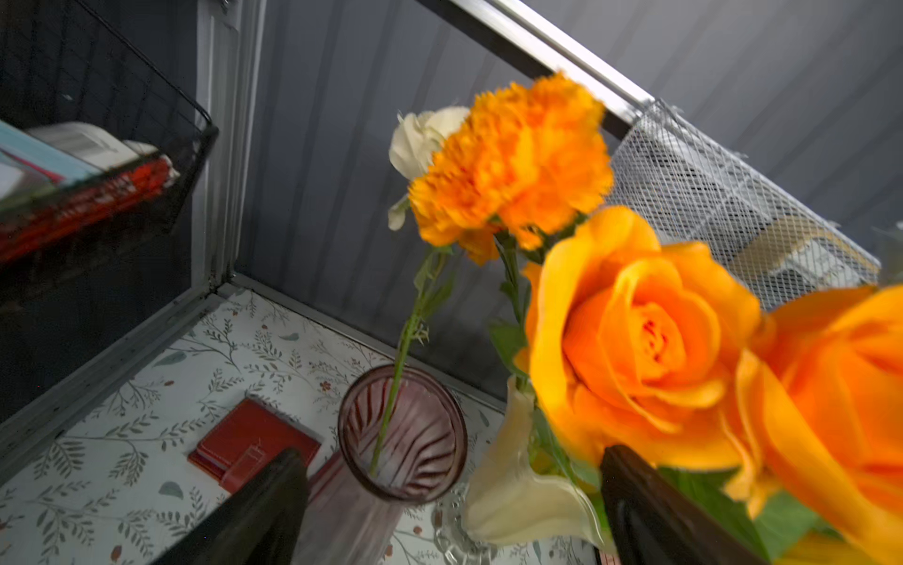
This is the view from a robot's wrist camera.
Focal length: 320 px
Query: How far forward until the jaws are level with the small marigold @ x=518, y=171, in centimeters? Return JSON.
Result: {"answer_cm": 4.1}
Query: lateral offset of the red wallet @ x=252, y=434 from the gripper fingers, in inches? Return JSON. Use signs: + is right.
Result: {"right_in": -8.5}
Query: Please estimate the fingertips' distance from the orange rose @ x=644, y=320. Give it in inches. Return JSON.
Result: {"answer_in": 2.7}
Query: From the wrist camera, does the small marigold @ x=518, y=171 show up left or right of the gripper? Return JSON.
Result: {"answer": "right"}
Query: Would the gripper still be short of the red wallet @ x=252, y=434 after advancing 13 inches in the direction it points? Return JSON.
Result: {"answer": false}
